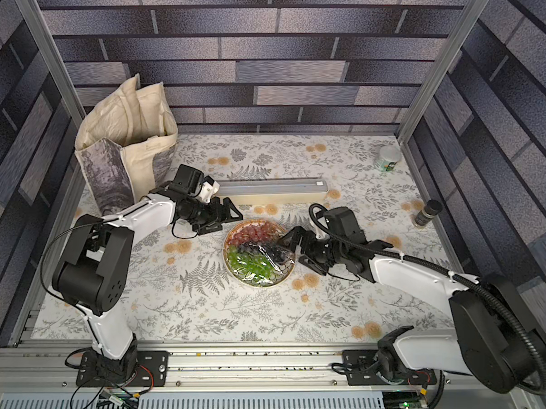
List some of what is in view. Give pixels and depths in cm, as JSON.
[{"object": "white green small can", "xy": [389, 156], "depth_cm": 108.5}, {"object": "dark pepper shaker bottle", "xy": [434, 206], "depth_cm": 91.8}]
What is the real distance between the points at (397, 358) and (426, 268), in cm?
23.4
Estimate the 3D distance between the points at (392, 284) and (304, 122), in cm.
74.1
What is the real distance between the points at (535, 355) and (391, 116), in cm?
96.3
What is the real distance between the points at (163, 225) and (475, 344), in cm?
53.9
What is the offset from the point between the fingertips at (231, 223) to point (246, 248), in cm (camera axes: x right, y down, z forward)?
4.1, 6.8, -1.5
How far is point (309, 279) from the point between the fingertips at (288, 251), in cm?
9.6
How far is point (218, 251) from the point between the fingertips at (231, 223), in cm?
9.9
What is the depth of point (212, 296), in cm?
86.5
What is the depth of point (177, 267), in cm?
91.8
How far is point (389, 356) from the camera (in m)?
0.66
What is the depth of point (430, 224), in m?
1.00
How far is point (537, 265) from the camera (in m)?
0.72
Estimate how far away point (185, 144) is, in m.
1.21
